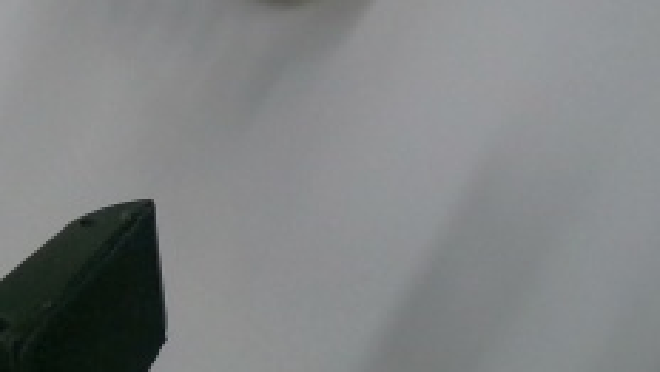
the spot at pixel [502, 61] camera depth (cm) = 18.6
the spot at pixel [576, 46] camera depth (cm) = 17.9
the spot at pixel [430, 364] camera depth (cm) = 16.8
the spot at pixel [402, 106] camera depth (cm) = 19.2
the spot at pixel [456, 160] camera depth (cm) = 18.2
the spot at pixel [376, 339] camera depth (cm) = 17.5
